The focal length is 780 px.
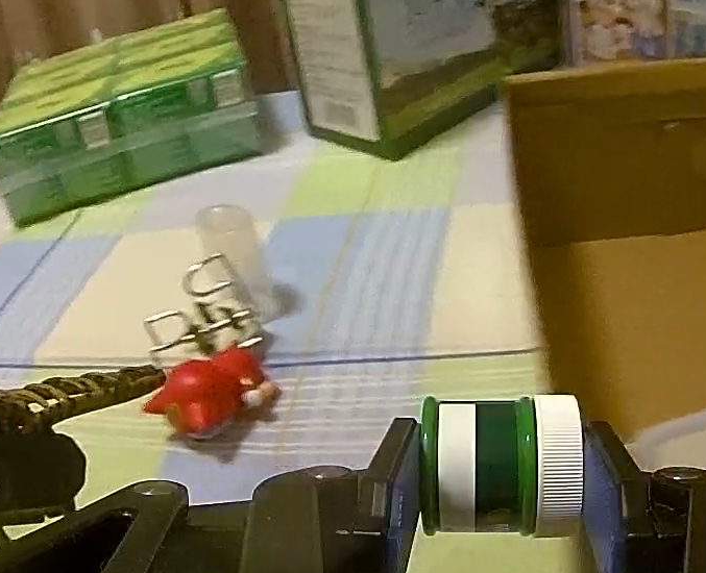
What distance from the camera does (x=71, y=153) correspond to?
0.705m

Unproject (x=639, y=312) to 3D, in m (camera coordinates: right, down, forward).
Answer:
(0.177, 0.017, 0.461)

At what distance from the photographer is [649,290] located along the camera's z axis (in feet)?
1.555

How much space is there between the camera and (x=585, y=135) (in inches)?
19.10

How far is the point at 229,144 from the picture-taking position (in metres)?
0.740

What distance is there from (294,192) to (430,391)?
0.943 feet

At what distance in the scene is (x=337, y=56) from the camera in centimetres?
67.2

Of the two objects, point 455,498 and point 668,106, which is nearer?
point 455,498

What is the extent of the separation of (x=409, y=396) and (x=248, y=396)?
93mm

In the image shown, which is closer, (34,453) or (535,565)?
(34,453)

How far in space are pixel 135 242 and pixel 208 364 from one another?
256 millimetres

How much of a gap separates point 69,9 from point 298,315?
1524 mm

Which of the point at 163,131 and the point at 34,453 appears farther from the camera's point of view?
the point at 163,131

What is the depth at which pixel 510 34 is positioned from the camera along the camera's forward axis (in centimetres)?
74.4

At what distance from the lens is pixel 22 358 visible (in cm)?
55.8

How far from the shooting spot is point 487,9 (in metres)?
0.706

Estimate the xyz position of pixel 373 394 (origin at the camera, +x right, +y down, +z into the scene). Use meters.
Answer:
(0.011, 0.063, 0.456)
